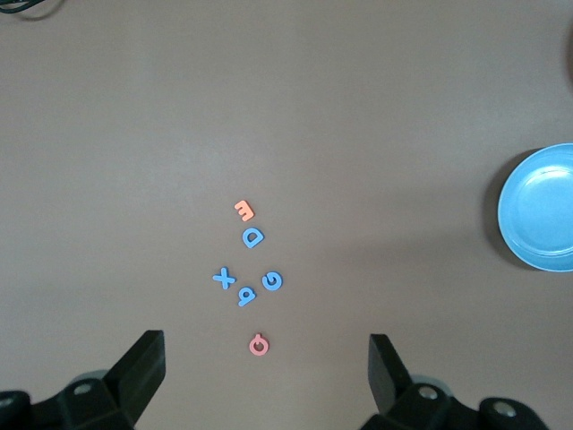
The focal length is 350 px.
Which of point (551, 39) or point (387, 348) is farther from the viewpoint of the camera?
point (551, 39)

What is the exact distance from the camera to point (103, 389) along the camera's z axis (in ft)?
0.346

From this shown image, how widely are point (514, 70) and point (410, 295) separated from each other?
39.3 cm

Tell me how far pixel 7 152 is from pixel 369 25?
2.132ft

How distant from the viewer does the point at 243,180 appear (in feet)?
1.907

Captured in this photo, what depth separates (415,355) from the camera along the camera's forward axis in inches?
23.46

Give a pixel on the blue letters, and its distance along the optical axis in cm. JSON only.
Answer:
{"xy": [244, 293], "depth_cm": 59.9}

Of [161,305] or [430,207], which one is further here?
[161,305]

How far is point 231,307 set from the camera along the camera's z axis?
607mm

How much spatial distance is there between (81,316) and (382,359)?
25.99 inches

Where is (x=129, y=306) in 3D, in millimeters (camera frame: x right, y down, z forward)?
(-287, 158, 619)

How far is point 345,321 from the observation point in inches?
23.51

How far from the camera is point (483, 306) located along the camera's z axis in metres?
0.580

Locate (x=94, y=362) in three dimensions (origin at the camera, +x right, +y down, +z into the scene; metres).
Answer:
(-0.361, 0.266, 0.636)

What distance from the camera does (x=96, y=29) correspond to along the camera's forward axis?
57.0 cm

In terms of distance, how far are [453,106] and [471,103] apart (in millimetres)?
28

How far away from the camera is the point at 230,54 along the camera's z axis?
0.561 m

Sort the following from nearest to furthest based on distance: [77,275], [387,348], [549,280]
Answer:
1. [387,348]
2. [549,280]
3. [77,275]
